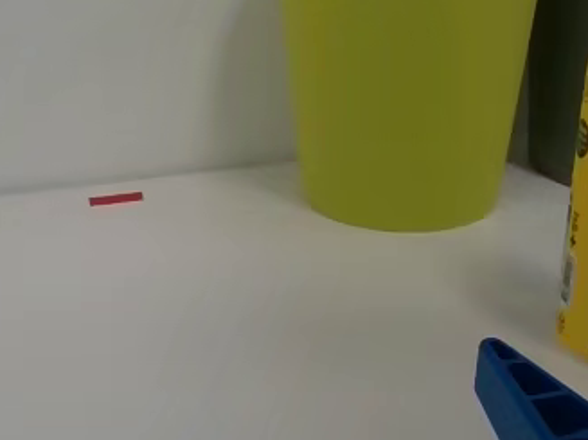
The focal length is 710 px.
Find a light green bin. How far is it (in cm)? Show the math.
Pixel: (405, 63)
Edge pixels: (290, 72), (522, 63)
Size in pixels = √((522 − 290)² + (72 − 63)²) = 232 px
True size ≈ 16.3 cm
Depth = focal length × true size / size in pixels = 710 × 16.3 / 232 = 49.9 cm
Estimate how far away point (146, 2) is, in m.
0.598
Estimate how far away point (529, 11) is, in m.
0.481
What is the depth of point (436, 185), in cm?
50.3
